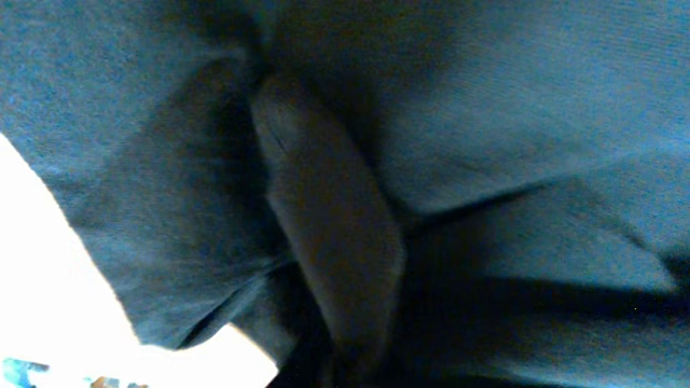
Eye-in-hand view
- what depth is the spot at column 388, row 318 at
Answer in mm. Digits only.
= 78
